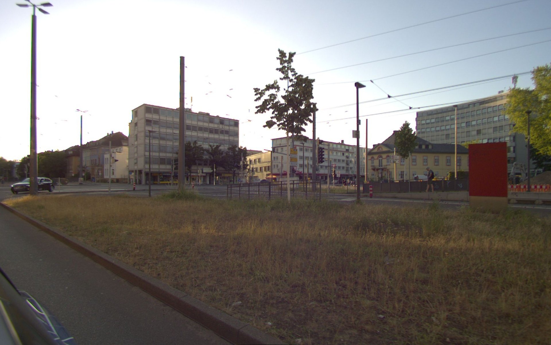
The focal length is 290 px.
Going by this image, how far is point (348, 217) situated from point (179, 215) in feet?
20.4

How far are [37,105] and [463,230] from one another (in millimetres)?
27637

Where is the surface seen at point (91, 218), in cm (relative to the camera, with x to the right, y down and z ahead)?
(-605, 155, 961)

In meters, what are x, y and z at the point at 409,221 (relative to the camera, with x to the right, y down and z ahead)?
(3.64, 1.28, 7.54)

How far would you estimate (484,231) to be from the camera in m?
6.00

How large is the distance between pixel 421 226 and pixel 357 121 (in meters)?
5.08

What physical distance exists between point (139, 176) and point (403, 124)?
72.0 m

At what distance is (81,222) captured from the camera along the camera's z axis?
29.4 ft

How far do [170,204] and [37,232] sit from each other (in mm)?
7320

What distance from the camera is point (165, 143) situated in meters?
74.5

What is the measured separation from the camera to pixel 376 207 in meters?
10.0

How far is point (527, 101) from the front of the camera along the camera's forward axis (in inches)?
2045

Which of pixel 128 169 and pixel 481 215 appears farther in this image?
pixel 128 169

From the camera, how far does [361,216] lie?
7896mm

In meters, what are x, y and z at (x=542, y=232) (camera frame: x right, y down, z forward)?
(5.51, 1.20, 5.82)

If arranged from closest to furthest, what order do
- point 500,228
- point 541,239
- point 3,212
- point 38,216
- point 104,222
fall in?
point 541,239
point 500,228
point 104,222
point 38,216
point 3,212

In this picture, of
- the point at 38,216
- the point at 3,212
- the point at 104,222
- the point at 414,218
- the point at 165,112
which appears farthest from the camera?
the point at 165,112

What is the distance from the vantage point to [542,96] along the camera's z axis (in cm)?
4771

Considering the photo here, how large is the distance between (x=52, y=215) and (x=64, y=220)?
987 millimetres

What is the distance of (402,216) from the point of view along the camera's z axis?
8074 mm

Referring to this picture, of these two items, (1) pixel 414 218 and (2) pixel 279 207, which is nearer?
(1) pixel 414 218

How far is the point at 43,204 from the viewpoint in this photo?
13712 mm

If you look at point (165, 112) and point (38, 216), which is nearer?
point (38, 216)
